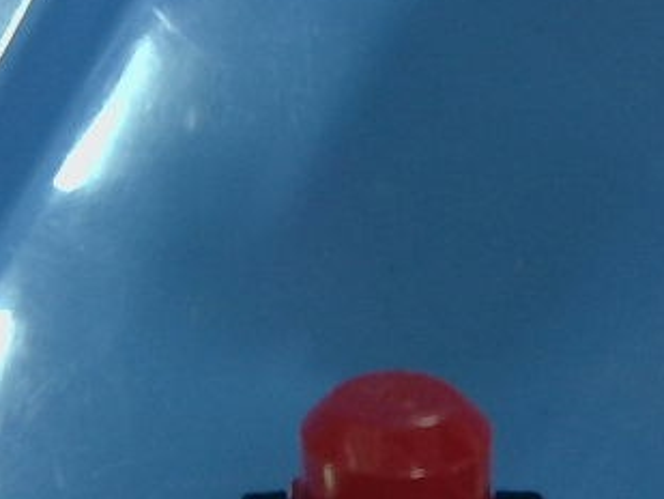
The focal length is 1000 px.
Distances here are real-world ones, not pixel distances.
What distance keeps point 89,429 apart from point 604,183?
130 millimetres

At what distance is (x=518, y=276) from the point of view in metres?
0.230

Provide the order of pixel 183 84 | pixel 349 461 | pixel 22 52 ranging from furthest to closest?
pixel 183 84 → pixel 22 52 → pixel 349 461

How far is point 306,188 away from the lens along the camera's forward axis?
0.219 m

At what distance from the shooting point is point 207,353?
0.751 ft

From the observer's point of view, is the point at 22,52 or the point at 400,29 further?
the point at 400,29

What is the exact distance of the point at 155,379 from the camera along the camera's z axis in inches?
9.04

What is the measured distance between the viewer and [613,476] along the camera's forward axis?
24.8cm

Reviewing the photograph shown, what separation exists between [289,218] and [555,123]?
0.062 m

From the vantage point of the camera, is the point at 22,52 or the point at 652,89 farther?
the point at 652,89

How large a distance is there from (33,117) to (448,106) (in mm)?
88

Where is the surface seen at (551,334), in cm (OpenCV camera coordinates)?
(5.1, 2.0, 23.5)

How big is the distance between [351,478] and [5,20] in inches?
4.16

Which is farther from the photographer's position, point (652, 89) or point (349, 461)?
point (652, 89)

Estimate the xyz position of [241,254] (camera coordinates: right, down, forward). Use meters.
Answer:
(-0.020, 0.001, 0.222)

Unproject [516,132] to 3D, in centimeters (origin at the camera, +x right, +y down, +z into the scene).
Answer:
(4.1, -2.6, 22.0)

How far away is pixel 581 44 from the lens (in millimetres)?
215

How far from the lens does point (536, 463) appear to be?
245mm

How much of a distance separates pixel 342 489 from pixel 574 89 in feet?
0.401

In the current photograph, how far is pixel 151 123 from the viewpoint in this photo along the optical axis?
0.695 feet

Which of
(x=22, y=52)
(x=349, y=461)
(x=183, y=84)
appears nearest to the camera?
(x=349, y=461)

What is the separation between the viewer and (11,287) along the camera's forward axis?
0.720ft

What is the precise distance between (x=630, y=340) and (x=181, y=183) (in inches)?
4.37
